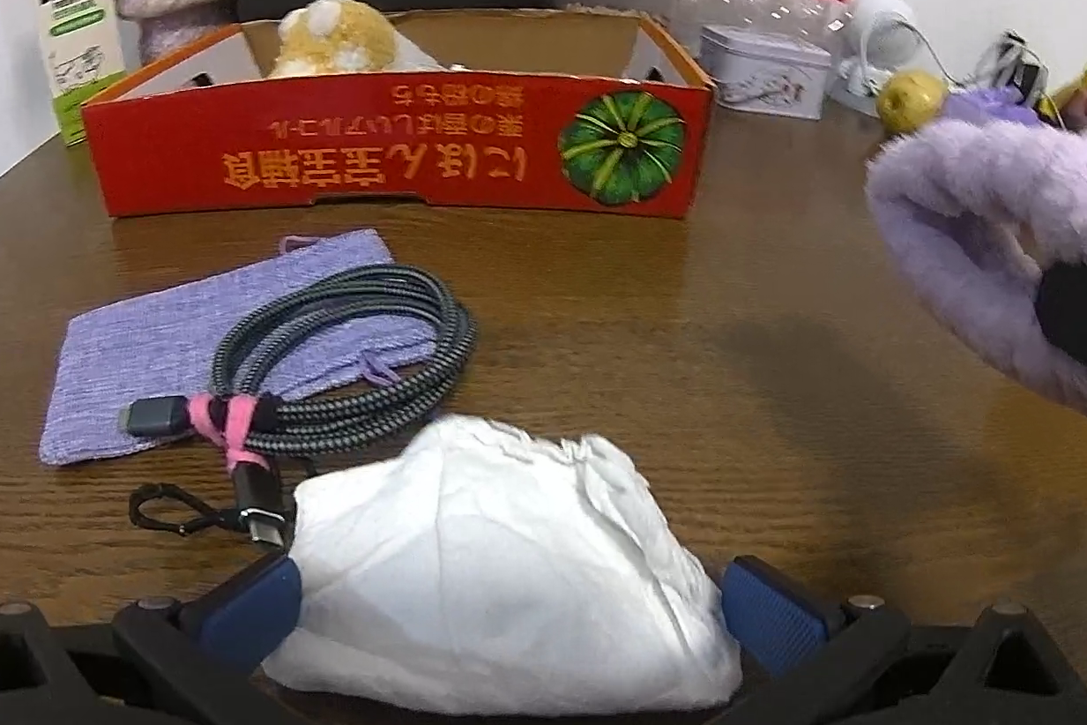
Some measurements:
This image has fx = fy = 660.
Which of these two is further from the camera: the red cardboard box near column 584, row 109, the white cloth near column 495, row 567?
red cardboard box
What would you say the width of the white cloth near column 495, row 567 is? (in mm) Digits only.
60
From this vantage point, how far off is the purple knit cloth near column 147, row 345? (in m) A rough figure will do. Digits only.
0.22
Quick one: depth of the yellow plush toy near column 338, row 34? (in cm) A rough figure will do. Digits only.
29
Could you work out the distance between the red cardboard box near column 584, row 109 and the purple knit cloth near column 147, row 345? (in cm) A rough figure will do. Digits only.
21
